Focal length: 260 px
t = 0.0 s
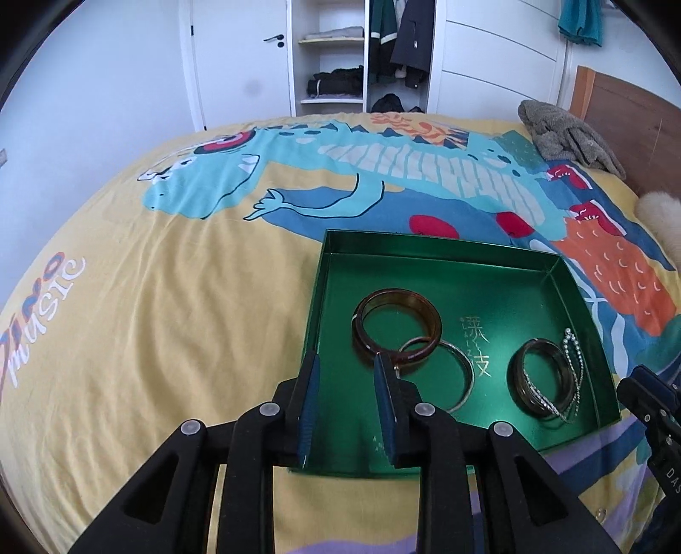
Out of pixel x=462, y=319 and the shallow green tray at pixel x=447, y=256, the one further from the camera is the shallow green tray at pixel x=447, y=256.
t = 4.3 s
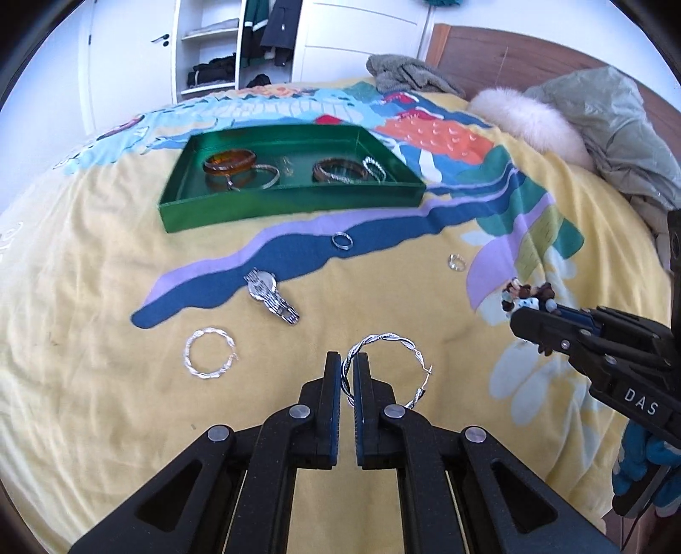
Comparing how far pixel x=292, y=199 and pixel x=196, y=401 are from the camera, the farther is pixel x=292, y=199.
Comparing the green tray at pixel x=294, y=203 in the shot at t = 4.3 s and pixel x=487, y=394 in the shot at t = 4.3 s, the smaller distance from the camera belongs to pixel x=487, y=394 in the shot at t = 4.3 s.
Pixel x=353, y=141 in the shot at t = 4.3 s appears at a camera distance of 0.422 m.
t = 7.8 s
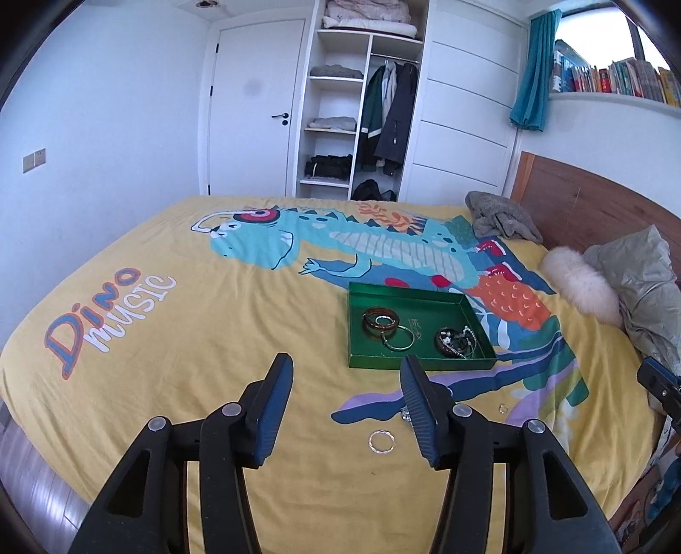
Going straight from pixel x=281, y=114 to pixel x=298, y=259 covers 1.833 m.
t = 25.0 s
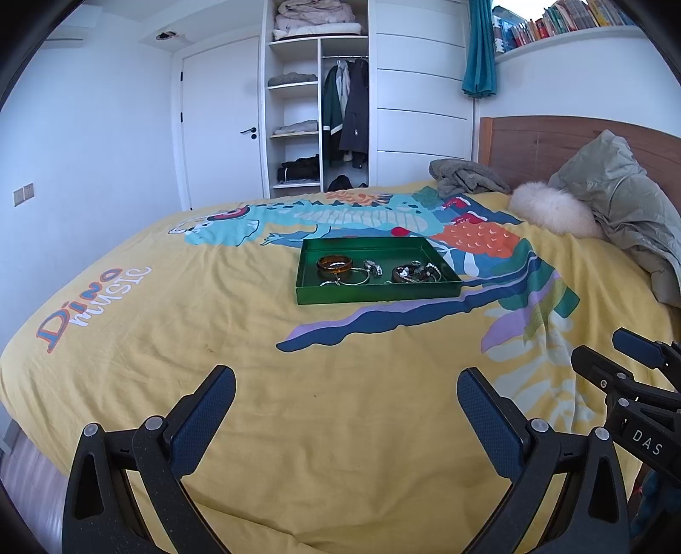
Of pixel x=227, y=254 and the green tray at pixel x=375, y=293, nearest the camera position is the green tray at pixel x=375, y=293.
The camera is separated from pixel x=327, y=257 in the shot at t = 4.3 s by 0.232 m.
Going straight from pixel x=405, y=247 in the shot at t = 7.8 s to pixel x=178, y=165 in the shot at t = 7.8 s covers 2.162 m.
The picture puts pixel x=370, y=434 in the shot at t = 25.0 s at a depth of 0.248 m.
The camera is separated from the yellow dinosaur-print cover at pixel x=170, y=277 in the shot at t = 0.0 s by 0.261 m.
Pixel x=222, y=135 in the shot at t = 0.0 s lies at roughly 0.690 m from the camera.
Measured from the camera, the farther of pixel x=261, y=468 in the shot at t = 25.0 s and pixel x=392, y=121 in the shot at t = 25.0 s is pixel x=392, y=121 in the shot at t = 25.0 s.
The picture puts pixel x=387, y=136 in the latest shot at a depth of 1.499 m.
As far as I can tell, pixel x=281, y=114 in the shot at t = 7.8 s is 1.819 m from the camera.
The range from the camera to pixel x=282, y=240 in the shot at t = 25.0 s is 0.678 m.
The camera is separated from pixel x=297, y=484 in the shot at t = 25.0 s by 0.200 m.
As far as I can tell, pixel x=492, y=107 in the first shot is 0.948 m from the camera.
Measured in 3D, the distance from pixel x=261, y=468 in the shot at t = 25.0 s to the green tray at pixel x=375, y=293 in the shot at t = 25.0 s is 0.324 m.
